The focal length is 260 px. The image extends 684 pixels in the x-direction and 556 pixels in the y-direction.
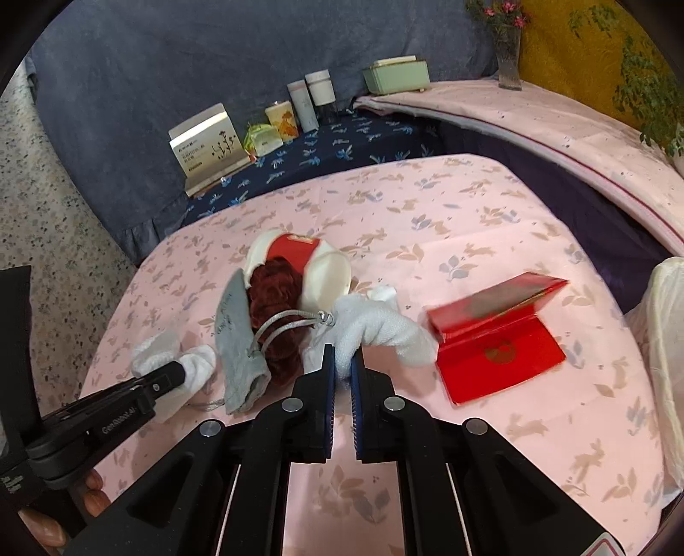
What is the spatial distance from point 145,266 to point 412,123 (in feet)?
2.39

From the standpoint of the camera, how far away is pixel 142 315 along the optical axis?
30.5 cm

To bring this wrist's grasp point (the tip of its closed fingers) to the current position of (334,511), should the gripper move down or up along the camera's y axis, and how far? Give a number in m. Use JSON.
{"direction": "down", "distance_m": 0.094}

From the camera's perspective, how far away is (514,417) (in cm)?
12.2

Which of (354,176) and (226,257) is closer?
(226,257)

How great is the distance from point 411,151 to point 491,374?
0.65m

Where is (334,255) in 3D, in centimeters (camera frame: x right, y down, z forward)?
(-0.7, -2.4, 19.8)

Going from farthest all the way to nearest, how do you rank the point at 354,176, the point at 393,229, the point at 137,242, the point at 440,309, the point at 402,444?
the point at 137,242 > the point at 354,176 > the point at 393,229 > the point at 440,309 > the point at 402,444

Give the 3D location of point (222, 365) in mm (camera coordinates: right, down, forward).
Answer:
(-105, 67, 205)

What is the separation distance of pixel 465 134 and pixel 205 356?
29.07 inches

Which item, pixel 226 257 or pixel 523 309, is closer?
pixel 523 309

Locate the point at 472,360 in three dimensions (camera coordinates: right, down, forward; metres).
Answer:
(0.084, 0.047, 0.155)

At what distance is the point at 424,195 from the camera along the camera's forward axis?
0.29m

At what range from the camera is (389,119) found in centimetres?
69.0

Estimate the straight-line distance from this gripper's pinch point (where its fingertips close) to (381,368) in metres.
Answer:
0.05

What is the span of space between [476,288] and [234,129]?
2.872 ft

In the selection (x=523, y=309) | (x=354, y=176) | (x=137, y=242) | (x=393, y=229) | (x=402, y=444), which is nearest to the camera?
(x=402, y=444)

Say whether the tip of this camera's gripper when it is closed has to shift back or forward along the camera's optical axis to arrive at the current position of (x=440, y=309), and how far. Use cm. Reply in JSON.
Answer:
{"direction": "forward", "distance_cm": 5.0}

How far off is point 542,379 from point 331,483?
148mm

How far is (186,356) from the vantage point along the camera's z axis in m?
0.19

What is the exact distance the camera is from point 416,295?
20.4 cm

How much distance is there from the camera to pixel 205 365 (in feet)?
0.62

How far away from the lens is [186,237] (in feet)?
1.38

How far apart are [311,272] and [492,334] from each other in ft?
0.45

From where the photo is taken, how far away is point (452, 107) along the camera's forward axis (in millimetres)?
437

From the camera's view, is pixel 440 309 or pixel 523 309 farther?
pixel 440 309

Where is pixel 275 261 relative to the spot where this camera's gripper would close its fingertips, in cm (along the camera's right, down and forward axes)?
(-5.1, -5.6, 6.2)
